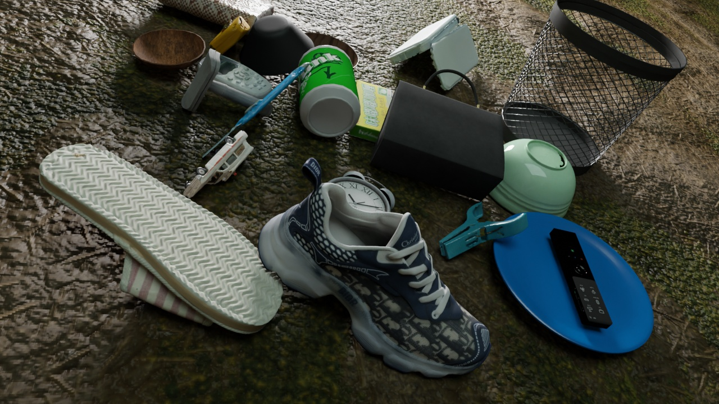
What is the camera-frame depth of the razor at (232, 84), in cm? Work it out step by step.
Edge pixels: (200, 61), (266, 94)
Actual span across the view ≈ 10.4 cm
Apparent span = √((266 - 200)² + (94 - 61)²) = 74 px
Focal length ≈ 520 px
Depth = focal length · actual span / apparent span = 520 · 10.4 / 74 = 73.1 cm
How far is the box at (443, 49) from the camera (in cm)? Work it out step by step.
Edge pixels: (393, 63), (456, 15)
Actual span across the view ≈ 15.8 cm
Apparent span = √((456 - 393)² + (63 - 15)²) = 79 px
Depth = focal length · actual span / apparent span = 520 · 15.8 / 79 = 104.0 cm
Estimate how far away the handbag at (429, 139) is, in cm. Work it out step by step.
Edge pixels: (382, 123), (504, 166)
Actual span across the view ≈ 19.3 cm
Apparent span = √((504 - 382)² + (166 - 123)²) = 129 px
Depth = focal length · actual span / apparent span = 520 · 19.3 / 129 = 77.8 cm
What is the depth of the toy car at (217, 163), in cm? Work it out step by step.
Edge pixels: (247, 135), (186, 197)
Actual span across the view ≈ 10.7 cm
Apparent span = √((247 - 186)² + (197 - 135)²) = 87 px
Depth = focal length · actual span / apparent span = 520 · 10.7 / 87 = 64.0 cm
